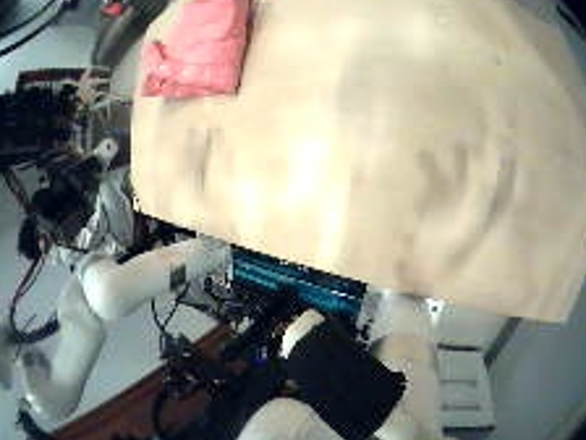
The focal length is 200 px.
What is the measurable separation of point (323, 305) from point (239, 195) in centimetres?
28.3

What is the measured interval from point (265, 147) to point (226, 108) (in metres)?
0.131

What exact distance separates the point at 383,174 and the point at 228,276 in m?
0.439

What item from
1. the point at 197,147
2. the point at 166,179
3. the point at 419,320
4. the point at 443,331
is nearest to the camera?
the point at 419,320

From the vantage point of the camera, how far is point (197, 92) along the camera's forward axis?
35.4 cm

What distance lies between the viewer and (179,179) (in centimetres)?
45.7

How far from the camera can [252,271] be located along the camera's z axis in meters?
0.467

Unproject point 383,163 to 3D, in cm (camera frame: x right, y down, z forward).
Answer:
(12.2, -7.6, 24.9)

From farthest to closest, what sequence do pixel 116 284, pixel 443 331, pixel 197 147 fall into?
pixel 443 331 > pixel 197 147 > pixel 116 284

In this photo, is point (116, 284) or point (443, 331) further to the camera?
point (443, 331)

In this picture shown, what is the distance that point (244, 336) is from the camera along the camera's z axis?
1.036 ft

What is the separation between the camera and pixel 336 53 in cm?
24.0

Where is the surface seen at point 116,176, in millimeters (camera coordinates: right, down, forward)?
(-1199, -310, 1026)

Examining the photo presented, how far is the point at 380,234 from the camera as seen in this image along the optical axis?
0.268 meters

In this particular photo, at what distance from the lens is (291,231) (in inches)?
13.18

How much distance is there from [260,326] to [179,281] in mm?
200

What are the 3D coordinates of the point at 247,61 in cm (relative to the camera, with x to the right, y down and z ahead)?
(-8.2, -30.2, 30.7)

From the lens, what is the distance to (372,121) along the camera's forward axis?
243 millimetres

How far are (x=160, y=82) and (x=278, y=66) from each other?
30.3cm

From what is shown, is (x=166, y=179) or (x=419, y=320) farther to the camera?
(x=166, y=179)

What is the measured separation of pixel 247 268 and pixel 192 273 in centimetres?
13.4

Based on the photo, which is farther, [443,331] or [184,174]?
[443,331]

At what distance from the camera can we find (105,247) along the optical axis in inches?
38.84
